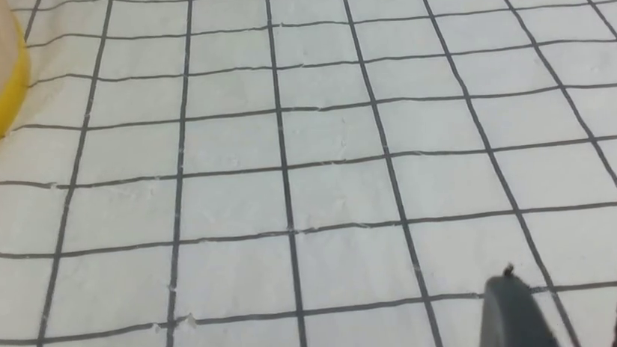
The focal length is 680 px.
What's the range from the camera to point (229, 46)? 0.384 meters.
I need to know: is point (386, 164) nearer the camera than point (412, 280) is? No.
i need the depth for point (514, 309) 0.109 meters.
distance camera point (310, 168) 0.311 meters.
Need to know the nearer one: point (46, 280) or point (18, 178). Point (46, 280).
In the actual world, point (46, 280) is how far from point (412, 280)? 0.145 meters.
